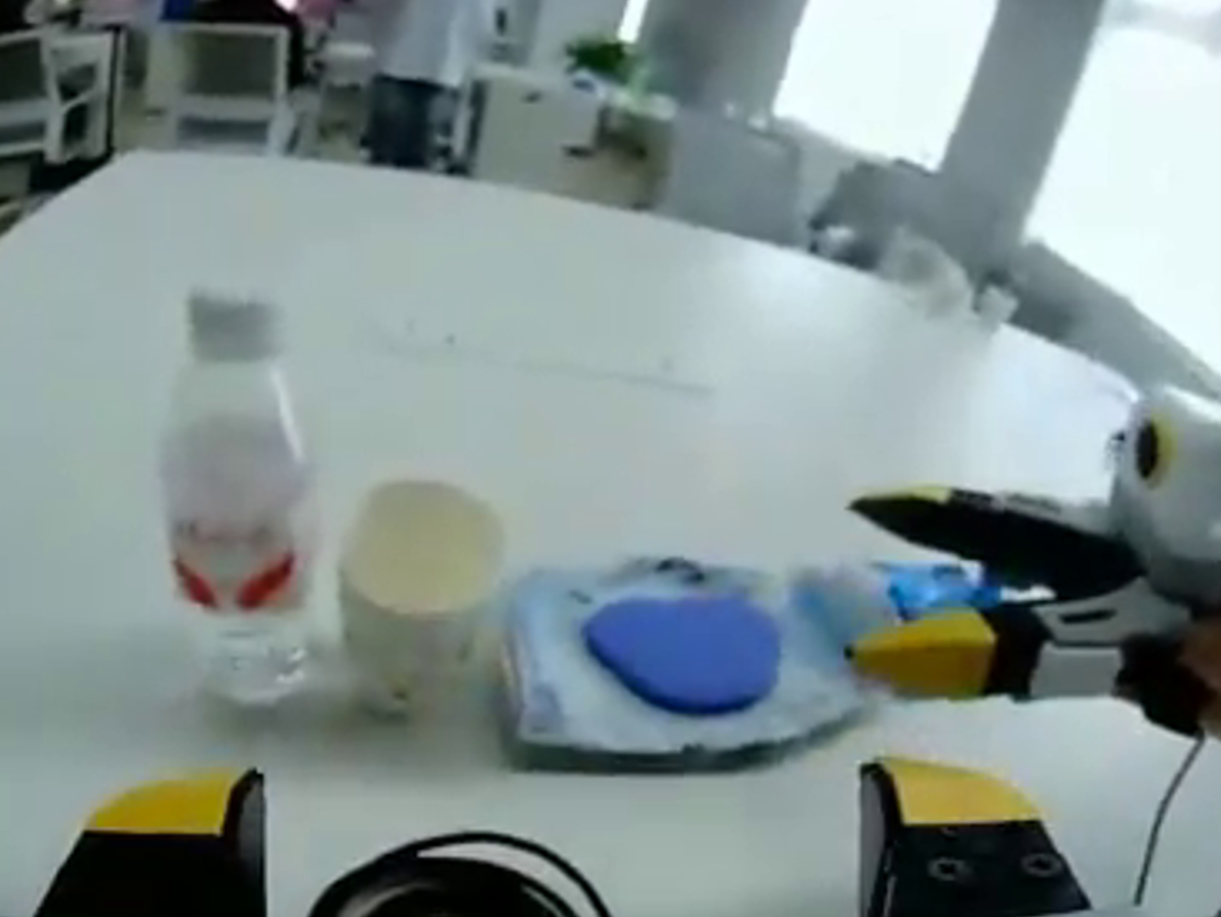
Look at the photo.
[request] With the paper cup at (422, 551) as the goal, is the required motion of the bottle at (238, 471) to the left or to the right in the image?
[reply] Right
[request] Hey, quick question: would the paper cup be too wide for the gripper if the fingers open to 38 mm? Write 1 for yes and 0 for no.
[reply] 1
